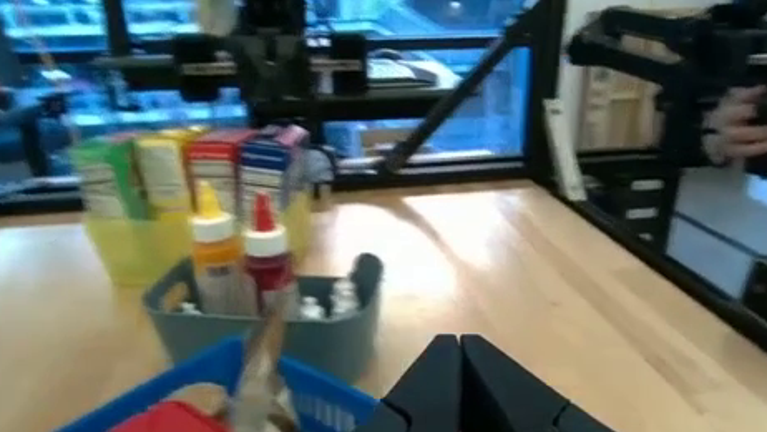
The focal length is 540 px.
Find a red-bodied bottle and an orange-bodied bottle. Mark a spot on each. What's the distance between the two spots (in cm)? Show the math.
Red-bodied bottle: at (269, 258), depth ≈ 35.3 cm
Orange-bodied bottle: at (224, 293), depth ≈ 38.8 cm
Offset in the image plane ≈ 4.8 cm
Depth offset = 38.8 − 35.3 = 3.5 cm
Distance = √(offset in the image plane² + depth offset²) = √(4.8² + 3.5²) = 5.9 cm
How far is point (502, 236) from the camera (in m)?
0.597
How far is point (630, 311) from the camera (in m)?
0.447
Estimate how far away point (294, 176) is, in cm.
49.5
